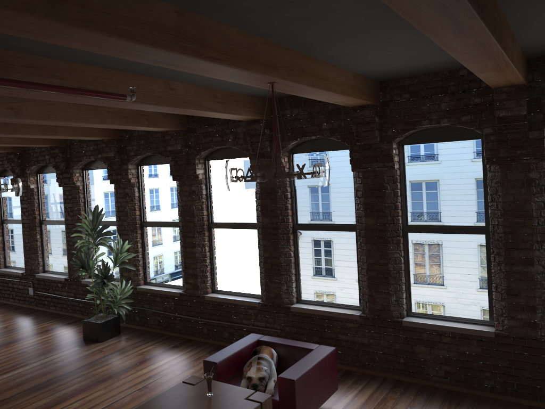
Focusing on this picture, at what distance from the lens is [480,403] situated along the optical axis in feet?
15.5

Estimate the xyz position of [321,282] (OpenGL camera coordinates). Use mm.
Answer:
(634, -1284, -6067)

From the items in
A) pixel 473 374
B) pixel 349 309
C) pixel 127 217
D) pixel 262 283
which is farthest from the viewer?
pixel 127 217

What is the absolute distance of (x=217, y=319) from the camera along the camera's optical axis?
22.4 feet

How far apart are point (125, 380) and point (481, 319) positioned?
13.8 ft

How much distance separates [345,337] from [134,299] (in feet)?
12.4

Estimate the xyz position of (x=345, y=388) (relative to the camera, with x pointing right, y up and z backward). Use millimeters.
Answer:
(806, -2283, -5233)

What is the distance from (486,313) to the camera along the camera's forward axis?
5.01 metres

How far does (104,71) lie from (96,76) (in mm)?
103

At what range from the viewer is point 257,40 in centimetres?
328

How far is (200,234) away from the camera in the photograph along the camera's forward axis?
698 centimetres

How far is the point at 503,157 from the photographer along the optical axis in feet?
15.4

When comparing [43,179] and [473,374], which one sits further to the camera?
[43,179]

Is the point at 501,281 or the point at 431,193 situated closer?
the point at 501,281

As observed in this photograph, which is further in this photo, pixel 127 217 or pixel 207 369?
pixel 127 217

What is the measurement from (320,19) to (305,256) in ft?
12.3

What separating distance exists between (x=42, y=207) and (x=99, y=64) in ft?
21.7

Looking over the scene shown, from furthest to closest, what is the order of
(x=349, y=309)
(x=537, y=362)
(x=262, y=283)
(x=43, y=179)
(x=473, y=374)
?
1. (x=43, y=179)
2. (x=262, y=283)
3. (x=349, y=309)
4. (x=473, y=374)
5. (x=537, y=362)

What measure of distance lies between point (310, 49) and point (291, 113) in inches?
88.0

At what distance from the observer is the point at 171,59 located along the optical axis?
2.73 m

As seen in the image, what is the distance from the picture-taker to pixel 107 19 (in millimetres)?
2227

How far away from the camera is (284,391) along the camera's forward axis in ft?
13.9

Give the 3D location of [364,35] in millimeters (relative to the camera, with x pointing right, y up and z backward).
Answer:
(664, 1064, -3410)
